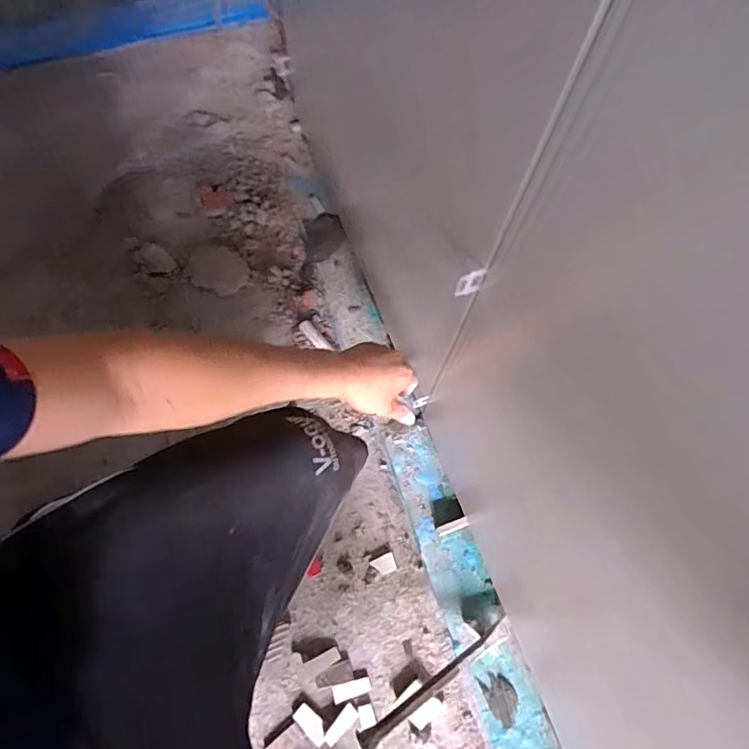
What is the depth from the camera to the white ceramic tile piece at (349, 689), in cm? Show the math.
Edges: (332, 696), (370, 683)
True span across the view ~ 5.4 cm
Span in pixels = sqrt((370 - 332)**2 + (696 - 683)**2) = 40 px
Focal length ~ 520 px
Distance from the camera = focal length * true span / span in pixels = 520 * 5.4 / 40 = 70.2 cm
